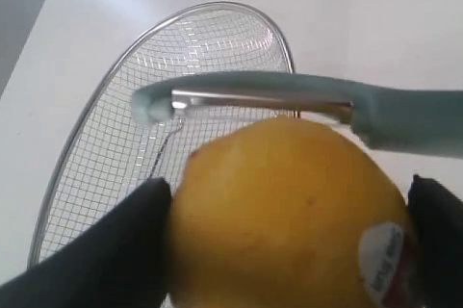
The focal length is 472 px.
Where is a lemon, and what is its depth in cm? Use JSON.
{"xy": [288, 227], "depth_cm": 9.1}
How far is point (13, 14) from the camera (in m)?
1.041
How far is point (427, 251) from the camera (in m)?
0.102
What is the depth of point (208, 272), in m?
0.091
